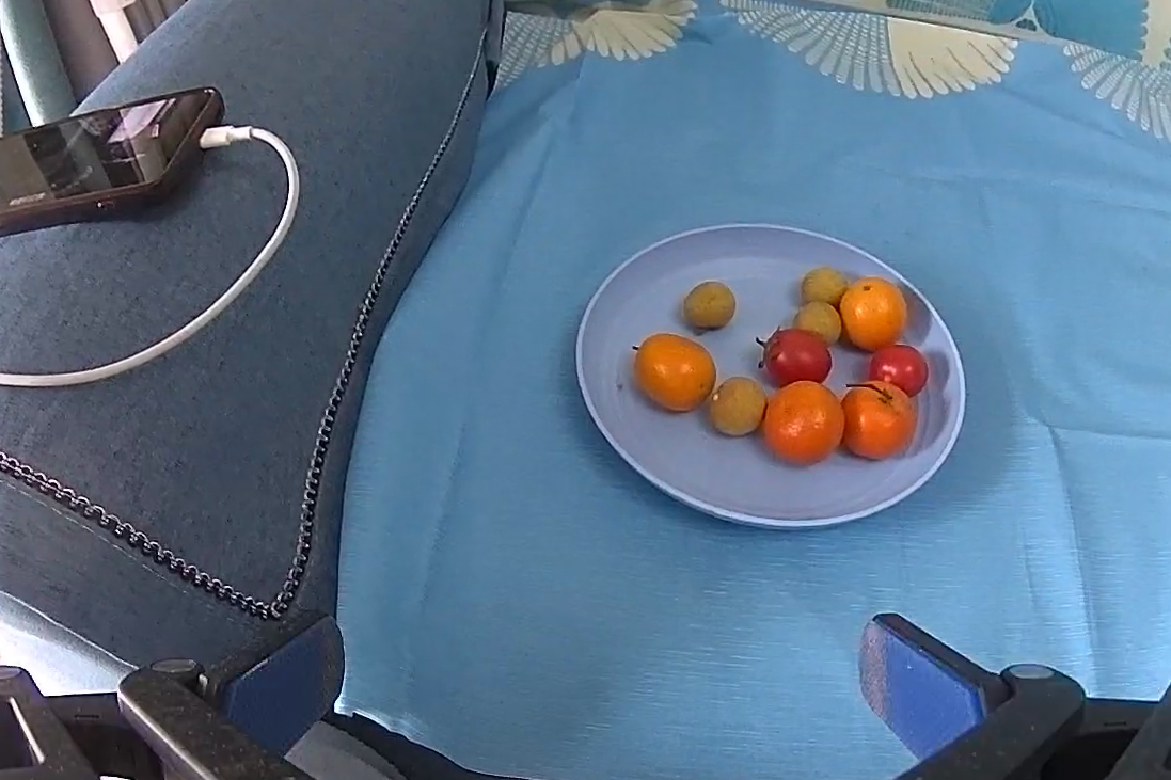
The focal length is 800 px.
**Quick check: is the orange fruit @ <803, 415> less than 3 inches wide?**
yes

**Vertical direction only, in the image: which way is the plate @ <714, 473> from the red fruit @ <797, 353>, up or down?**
down

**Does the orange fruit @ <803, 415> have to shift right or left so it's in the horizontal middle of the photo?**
left

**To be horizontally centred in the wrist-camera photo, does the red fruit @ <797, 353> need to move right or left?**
left

